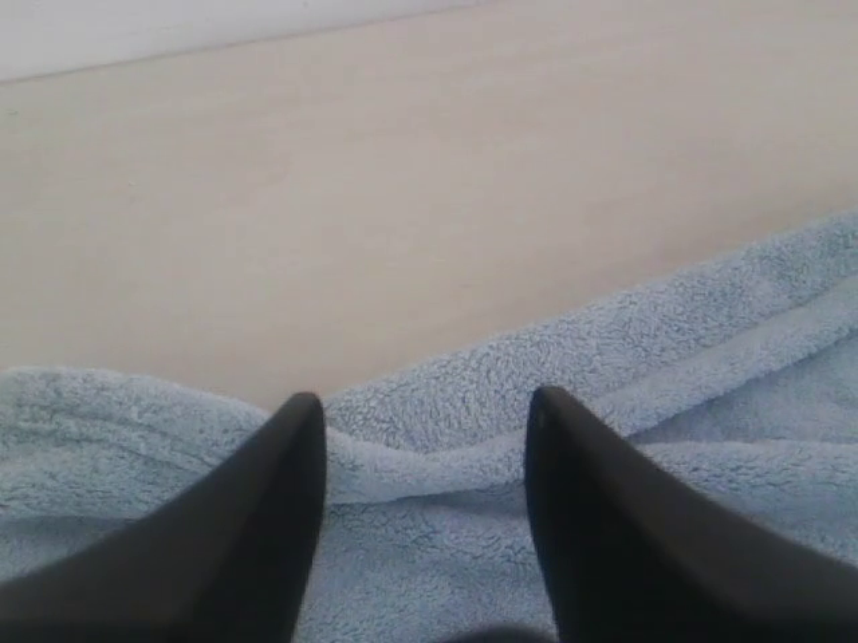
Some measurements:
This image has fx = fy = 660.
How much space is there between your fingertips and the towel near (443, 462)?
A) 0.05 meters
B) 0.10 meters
B
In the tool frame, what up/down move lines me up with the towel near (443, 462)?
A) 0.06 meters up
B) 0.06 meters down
B
